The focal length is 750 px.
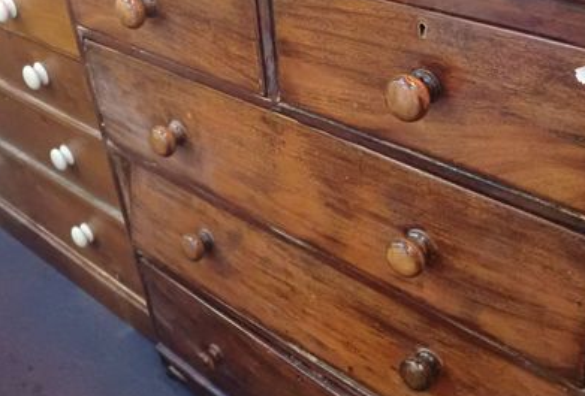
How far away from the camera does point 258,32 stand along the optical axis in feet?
2.65

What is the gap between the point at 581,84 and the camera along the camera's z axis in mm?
569

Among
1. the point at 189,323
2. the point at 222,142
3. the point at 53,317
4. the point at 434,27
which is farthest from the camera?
the point at 53,317

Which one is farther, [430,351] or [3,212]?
[3,212]

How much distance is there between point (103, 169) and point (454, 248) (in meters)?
0.85

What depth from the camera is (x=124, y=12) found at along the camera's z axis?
892 millimetres

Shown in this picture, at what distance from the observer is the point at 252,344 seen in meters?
1.16

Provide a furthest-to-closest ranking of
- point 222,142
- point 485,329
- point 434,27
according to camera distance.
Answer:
point 222,142, point 485,329, point 434,27

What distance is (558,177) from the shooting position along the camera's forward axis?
0.62m

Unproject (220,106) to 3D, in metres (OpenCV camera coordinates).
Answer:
(-0.09, -0.11, 0.93)

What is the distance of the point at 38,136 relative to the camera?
5.12 ft

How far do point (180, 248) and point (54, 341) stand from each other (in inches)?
24.1

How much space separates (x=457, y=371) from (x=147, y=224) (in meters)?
0.59

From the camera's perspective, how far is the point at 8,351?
1624mm

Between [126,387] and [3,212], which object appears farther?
[3,212]

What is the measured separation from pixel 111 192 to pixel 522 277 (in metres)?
0.93

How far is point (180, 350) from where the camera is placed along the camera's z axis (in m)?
1.39

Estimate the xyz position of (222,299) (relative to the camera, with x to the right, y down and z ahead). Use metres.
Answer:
(-0.11, 0.16, 1.17)

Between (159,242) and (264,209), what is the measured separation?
12.7 inches

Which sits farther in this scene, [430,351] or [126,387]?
[126,387]

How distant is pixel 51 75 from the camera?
1.39 metres

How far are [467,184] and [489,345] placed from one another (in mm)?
189

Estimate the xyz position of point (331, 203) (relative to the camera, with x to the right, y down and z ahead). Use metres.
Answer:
(0.04, 0.01, 0.86)
